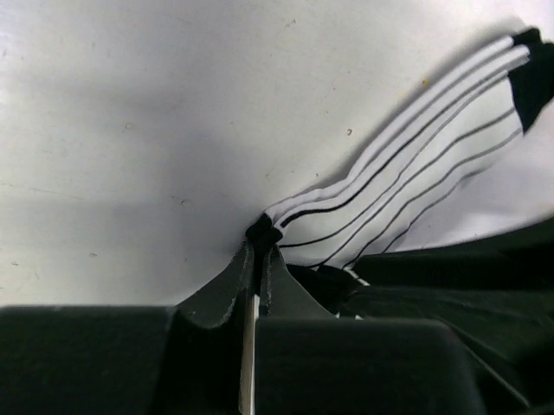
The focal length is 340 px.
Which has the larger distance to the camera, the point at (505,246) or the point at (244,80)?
the point at (505,246)
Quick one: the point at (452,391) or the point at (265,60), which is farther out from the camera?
the point at (265,60)
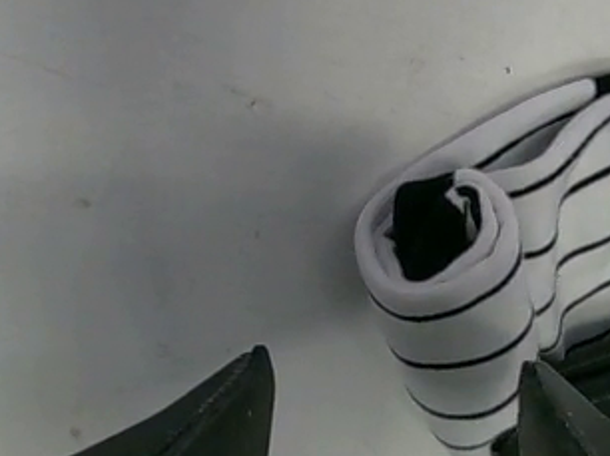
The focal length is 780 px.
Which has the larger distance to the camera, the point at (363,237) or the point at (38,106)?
the point at (363,237)
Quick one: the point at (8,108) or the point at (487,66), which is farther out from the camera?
the point at (487,66)
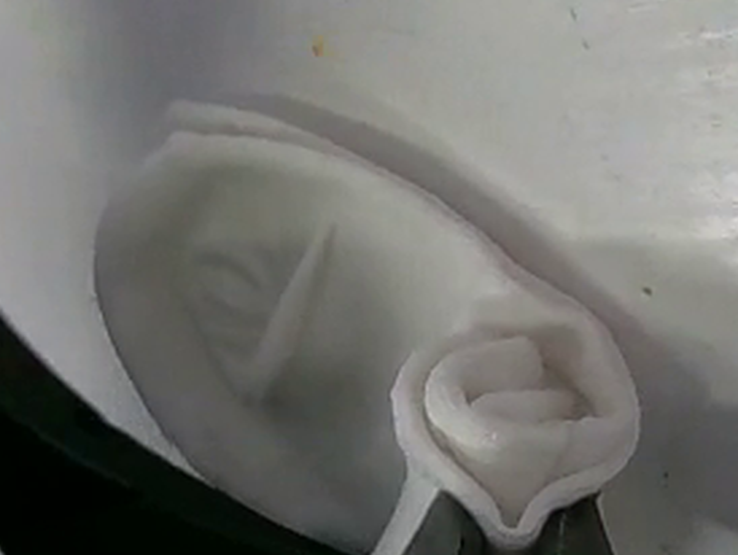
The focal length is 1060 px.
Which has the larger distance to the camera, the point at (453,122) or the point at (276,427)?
the point at (276,427)
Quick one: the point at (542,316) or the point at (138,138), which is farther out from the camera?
the point at (138,138)
